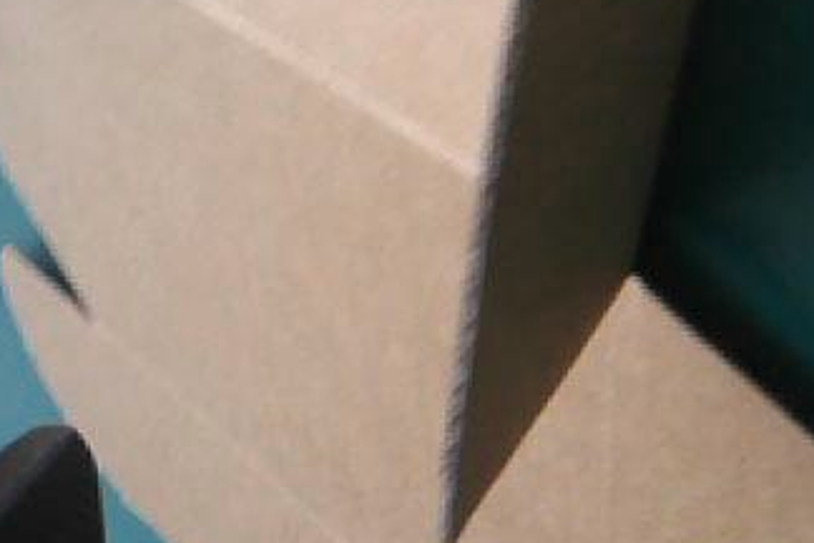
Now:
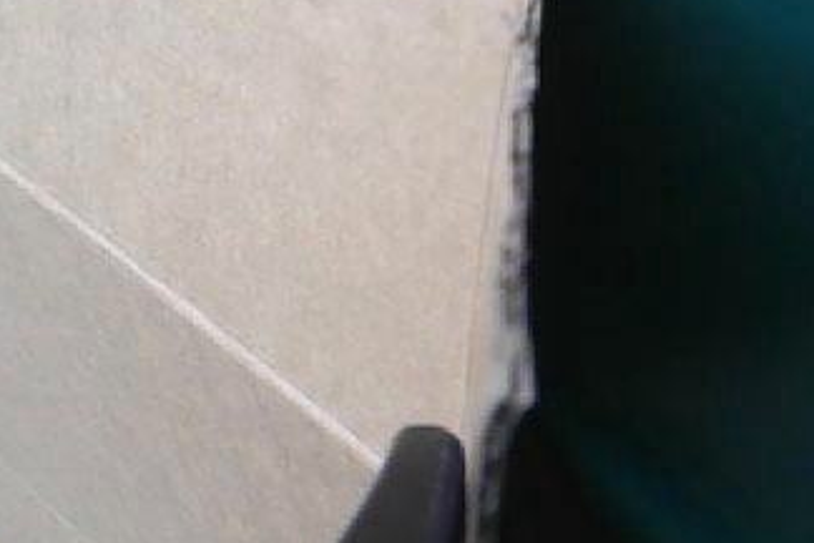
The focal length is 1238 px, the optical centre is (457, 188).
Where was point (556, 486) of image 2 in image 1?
on the gripper
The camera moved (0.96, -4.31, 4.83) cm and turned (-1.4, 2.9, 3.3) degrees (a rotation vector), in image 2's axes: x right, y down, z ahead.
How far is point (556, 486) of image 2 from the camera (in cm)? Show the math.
In image 1: it moves with the camera, so can't triangulate
Estimated depth ≈ 10.4 cm
